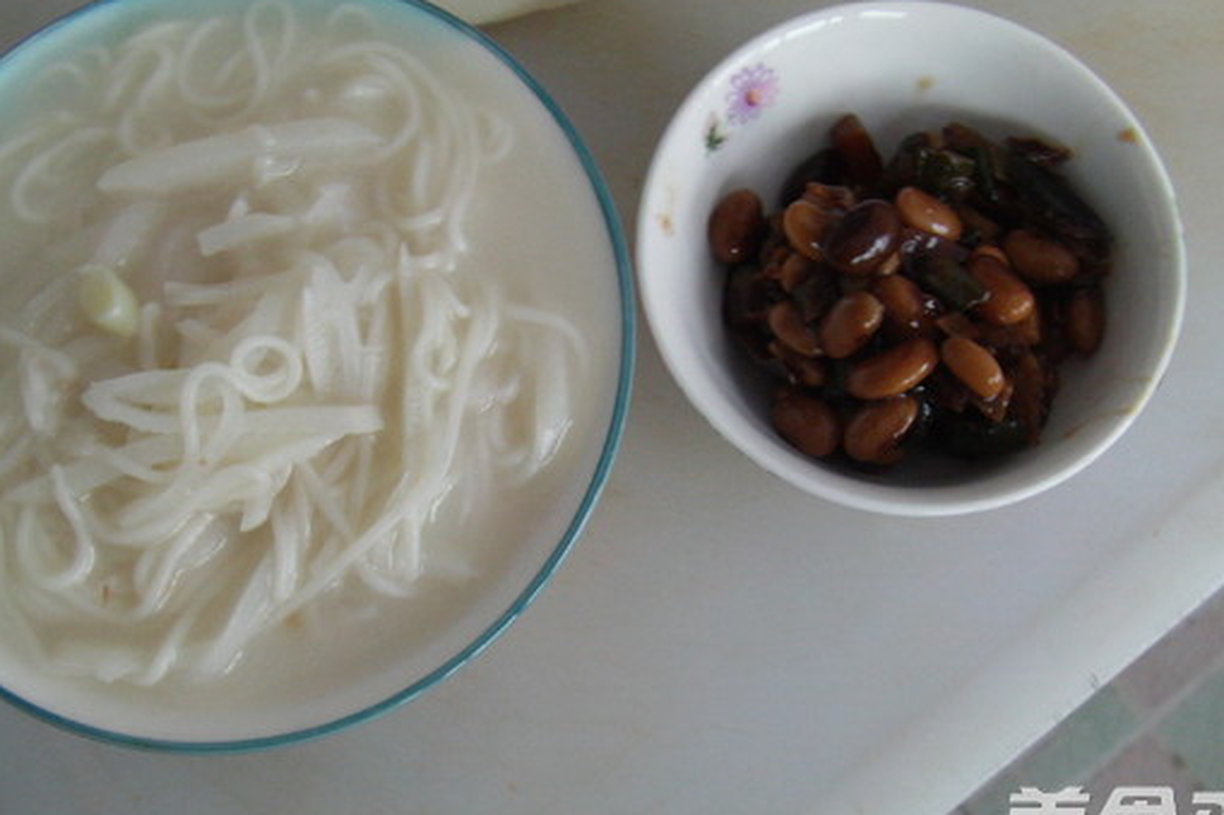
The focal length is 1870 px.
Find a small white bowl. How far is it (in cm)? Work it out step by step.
Pixel: (900, 102)
Opposite edges: (664, 140), (1179, 313)
Size in pixels = sqrt((1179 - 664)^2 + (313 - 140)^2) = 543 px
Real size ≈ 11.3 cm
Depth = focal length * real size / size in pixels = 1870 * 11.3 / 543 = 38.9 cm
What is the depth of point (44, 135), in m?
0.385
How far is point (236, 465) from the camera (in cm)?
36.5
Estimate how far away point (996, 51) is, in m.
0.393
